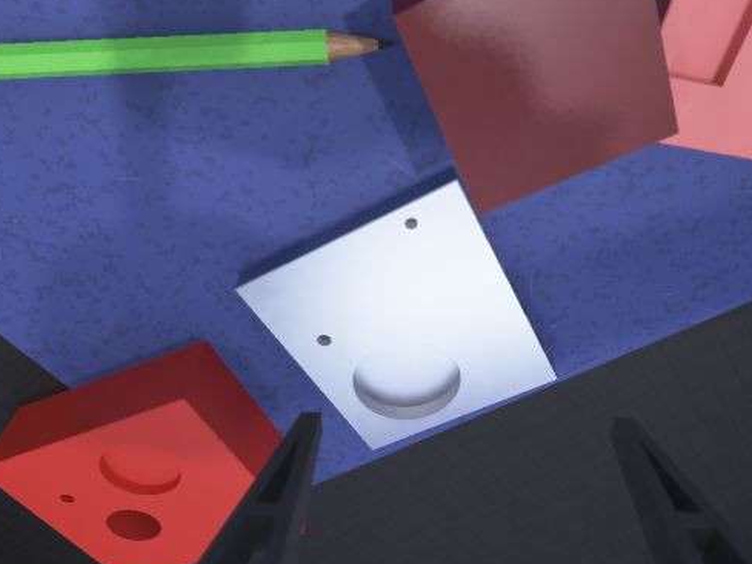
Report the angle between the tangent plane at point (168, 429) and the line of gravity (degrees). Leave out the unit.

90

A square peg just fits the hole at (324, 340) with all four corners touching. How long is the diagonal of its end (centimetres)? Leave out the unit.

0.6

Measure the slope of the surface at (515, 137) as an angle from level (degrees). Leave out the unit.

0

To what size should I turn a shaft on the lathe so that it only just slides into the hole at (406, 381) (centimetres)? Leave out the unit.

4.7

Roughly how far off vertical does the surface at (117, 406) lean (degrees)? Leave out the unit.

0

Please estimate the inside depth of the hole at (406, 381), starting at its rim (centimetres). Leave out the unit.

0.8

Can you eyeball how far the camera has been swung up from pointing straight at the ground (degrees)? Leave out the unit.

33

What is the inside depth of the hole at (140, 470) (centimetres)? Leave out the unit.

0.5

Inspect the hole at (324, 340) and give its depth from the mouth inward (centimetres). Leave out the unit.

0.4

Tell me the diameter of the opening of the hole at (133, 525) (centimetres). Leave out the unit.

2.4

